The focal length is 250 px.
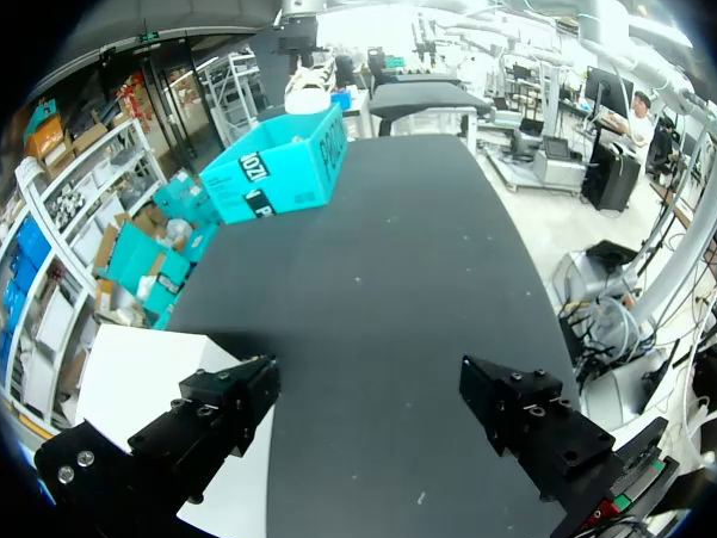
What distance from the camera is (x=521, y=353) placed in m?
0.253

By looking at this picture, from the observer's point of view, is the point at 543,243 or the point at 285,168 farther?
the point at 543,243

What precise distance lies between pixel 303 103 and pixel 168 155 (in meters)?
3.144

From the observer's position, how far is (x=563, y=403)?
4.9 centimetres

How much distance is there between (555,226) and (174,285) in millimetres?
2389

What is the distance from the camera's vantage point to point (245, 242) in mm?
516

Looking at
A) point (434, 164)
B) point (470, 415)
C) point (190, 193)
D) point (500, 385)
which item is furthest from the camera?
point (190, 193)

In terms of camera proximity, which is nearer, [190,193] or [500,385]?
[500,385]

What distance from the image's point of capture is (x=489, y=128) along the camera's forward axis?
2484 millimetres

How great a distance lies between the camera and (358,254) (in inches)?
16.54

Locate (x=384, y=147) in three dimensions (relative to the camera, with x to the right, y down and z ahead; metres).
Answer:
(0.078, -0.379, 0.718)

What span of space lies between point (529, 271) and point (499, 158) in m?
2.085

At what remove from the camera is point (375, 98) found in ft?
4.636

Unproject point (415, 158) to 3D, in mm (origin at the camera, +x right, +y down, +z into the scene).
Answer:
(155, -306, 635)

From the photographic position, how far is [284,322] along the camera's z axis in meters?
0.356

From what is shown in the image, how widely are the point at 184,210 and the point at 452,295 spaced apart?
2193 millimetres

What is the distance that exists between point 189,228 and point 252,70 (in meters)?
2.789

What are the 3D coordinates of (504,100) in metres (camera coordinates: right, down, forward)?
(1.808, -2.153, 2.267)

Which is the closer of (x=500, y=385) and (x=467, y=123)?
(x=500, y=385)

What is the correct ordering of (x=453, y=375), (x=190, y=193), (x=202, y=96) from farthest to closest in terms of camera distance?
(x=202, y=96), (x=190, y=193), (x=453, y=375)

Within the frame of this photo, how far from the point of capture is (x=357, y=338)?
0.319m

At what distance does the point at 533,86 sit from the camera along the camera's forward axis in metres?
1.983

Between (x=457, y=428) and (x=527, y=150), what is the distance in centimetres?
244.5
